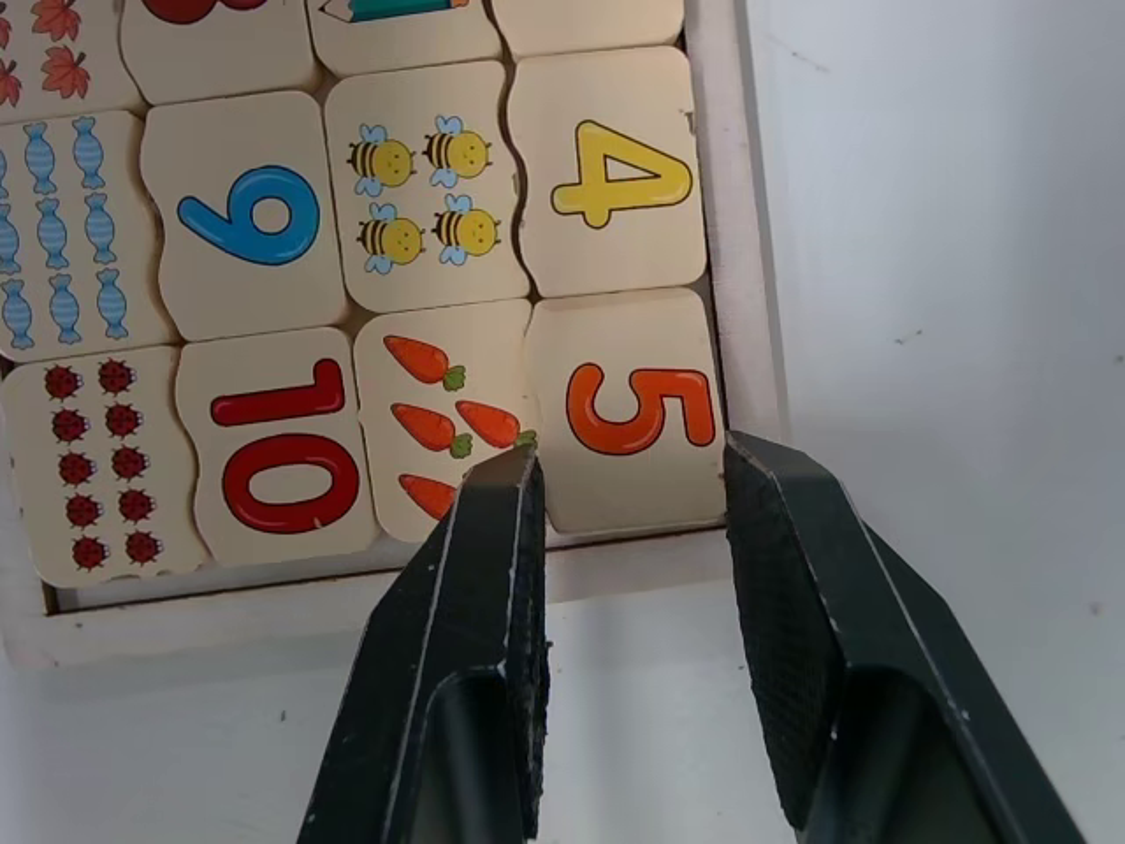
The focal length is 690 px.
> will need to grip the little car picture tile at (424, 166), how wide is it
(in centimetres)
2.7
